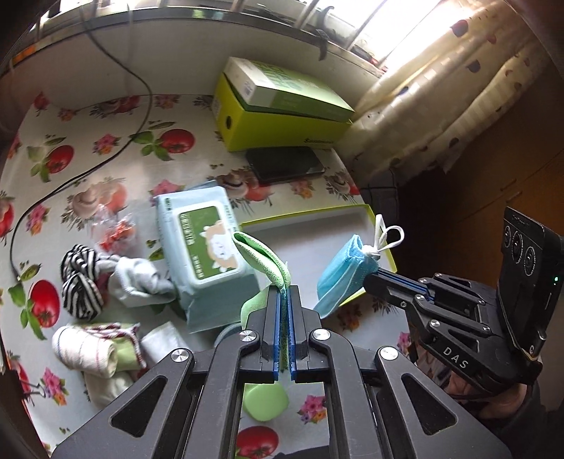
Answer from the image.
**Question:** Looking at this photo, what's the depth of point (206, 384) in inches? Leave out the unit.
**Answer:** 2.1

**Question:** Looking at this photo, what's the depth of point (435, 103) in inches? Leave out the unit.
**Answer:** 14.2

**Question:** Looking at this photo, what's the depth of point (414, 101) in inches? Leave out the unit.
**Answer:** 14.2

